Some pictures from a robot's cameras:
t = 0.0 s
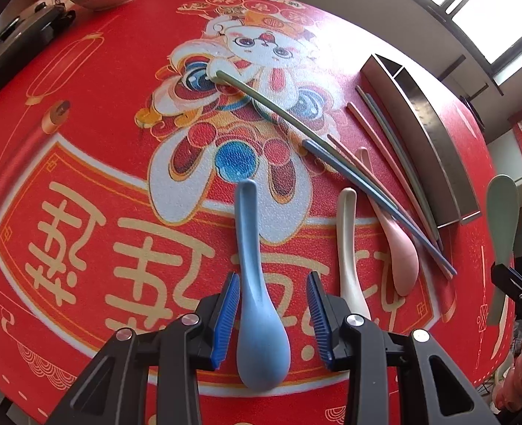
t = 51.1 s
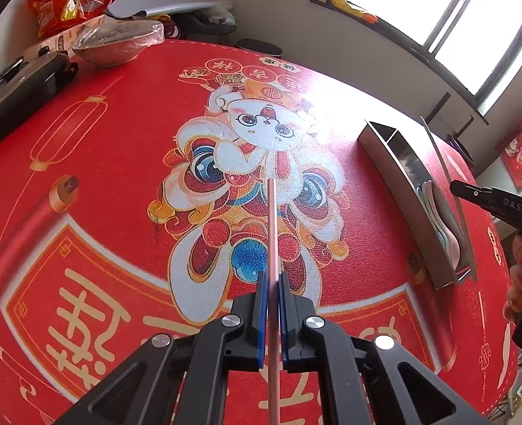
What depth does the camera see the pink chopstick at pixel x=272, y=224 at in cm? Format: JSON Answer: {"value_cm": 14.7}
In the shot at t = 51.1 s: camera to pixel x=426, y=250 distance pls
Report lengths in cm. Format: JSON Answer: {"value_cm": 23.4}
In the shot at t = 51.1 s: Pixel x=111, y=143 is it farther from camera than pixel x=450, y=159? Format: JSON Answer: {"value": false}
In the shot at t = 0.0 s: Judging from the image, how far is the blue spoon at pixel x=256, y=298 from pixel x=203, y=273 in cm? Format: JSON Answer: {"value_cm": 3.9}
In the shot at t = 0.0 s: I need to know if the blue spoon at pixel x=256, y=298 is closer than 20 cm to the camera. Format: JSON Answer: {"value": true}
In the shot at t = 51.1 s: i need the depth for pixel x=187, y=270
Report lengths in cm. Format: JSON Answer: {"value_cm": 17.0}
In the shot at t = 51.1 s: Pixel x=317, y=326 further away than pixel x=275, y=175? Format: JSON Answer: {"value": false}
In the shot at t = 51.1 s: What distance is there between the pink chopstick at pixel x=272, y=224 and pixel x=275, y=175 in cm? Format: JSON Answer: {"value_cm": 11.2}
